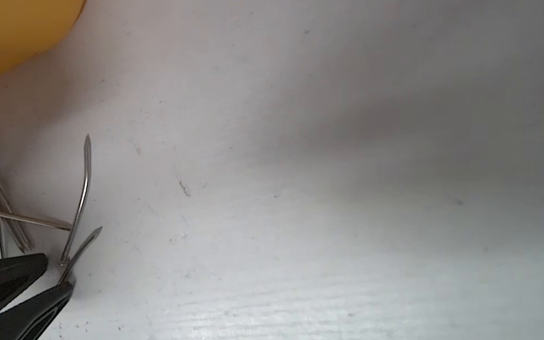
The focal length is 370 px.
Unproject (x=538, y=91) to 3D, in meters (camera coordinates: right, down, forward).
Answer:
(0.078, -0.022, 0.134)

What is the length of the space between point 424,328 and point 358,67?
9.4cm

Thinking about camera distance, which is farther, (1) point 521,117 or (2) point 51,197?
(2) point 51,197

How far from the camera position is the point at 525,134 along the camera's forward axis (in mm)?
136

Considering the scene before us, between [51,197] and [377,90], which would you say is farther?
[51,197]

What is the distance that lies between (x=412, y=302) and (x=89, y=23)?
182mm

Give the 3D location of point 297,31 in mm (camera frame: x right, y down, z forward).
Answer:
(7, -49, 148)

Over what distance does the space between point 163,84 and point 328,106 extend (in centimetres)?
7.3

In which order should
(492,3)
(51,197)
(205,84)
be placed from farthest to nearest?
1. (51,197)
2. (205,84)
3. (492,3)

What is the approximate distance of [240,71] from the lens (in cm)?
15.5

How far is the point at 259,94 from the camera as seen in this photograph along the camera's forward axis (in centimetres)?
15.4

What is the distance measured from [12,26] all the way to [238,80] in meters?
0.095

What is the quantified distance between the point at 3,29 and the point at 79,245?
0.111 metres

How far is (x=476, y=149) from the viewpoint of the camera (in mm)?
140

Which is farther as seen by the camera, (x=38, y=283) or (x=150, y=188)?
(x=38, y=283)

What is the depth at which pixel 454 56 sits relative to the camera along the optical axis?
0.452ft

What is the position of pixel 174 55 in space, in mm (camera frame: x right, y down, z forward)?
(-44, -47, 160)

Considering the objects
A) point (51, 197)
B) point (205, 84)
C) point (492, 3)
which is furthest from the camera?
point (51, 197)

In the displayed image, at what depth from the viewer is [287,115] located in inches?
6.01

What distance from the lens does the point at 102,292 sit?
19.0 centimetres

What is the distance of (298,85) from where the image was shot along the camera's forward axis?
150 millimetres

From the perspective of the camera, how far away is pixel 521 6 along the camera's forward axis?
0.434ft

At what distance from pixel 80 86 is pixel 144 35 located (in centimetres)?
4.5
